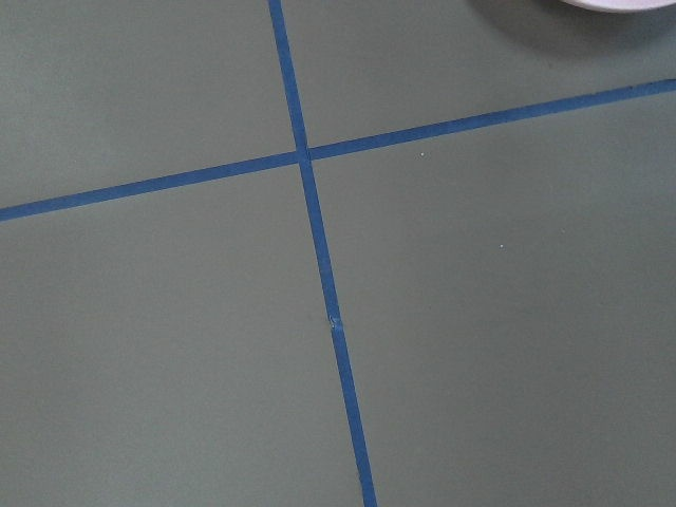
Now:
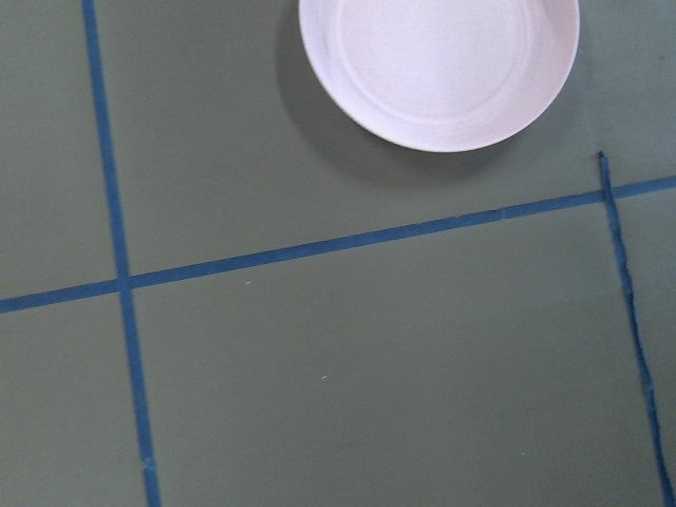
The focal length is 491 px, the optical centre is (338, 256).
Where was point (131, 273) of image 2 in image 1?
[309, 145]
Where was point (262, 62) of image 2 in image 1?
out of view
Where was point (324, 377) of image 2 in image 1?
[496, 247]
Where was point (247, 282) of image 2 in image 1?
[420, 154]
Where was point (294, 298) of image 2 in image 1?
[466, 169]
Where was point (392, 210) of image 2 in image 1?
[565, 81]
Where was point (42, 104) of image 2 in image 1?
out of view
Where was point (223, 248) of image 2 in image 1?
[396, 121]
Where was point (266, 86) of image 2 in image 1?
out of view
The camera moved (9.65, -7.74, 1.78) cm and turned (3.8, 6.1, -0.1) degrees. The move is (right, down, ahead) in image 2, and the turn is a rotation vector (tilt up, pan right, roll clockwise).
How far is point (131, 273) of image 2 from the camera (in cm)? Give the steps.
Match in image 1: (309, 145)
Lens distortion: small
Without the rotation = (309, 145) rotated by (-3.8, -6.1, 0.1) degrees = (257, 178)
Disparity in x = 257 - 131 = 126 px
Pixels from centre = 257 - 338 = -81 px
Depth = (focal length * move right - pixels from centre * move ahead) / disparity = (491 * 9.65 - (-81) * 1.78) / 126 = (4738.15 - (-144.18)) / 126 = 4882.33 / 126 = 38.7 cm
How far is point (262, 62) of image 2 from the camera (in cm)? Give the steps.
Match in image 1: out of view, so can't triangulate
Estimated depth ≈ 40.5 cm
